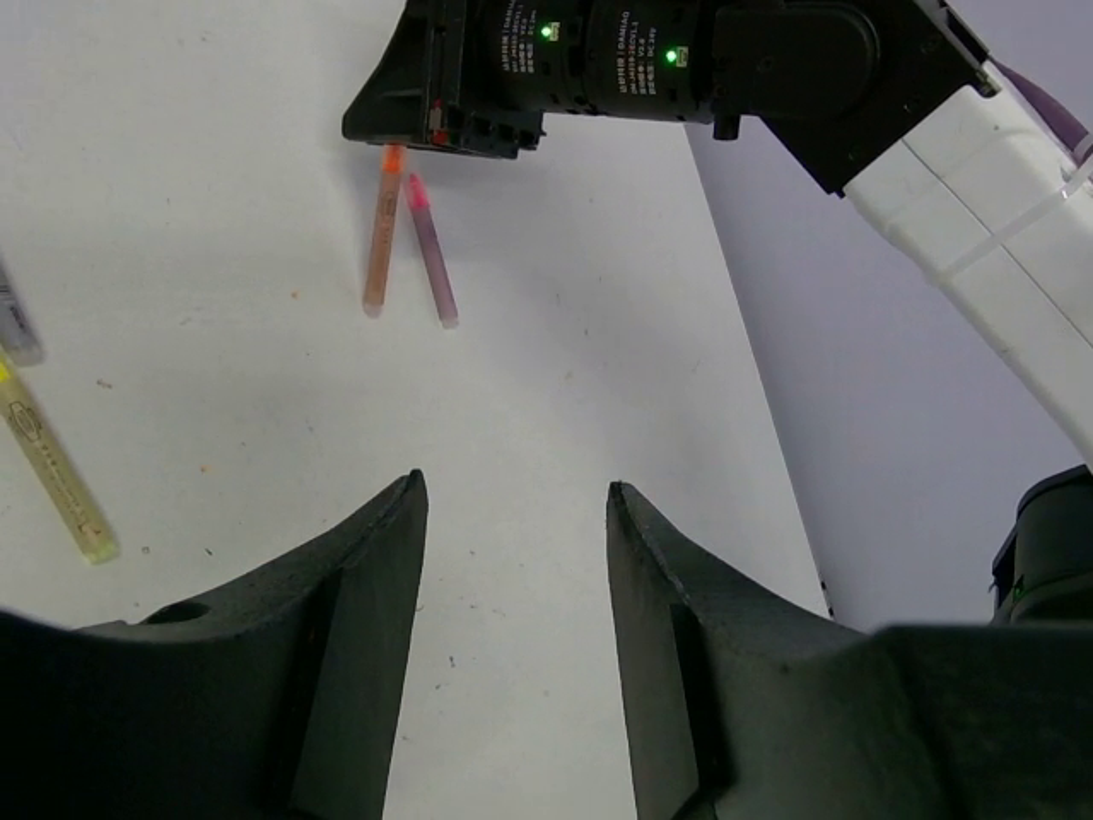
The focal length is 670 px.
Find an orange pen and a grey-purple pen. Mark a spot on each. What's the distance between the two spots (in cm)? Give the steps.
Orange pen: pixel (378, 255), depth: about 41.3 cm
Grey-purple pen: pixel (415, 188), depth: about 44.4 cm
Gap in the image plane: about 5.4 cm
Depth gap = 44.4 - 41.3 = 3.1 cm
Distance = sqrt(gap in the image plane^2 + depth gap^2) = sqrt(5.4^2 + 3.1^2) = 6.2 cm
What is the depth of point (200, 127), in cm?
35.4
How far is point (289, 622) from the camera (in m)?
0.071
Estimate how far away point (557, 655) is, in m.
0.434
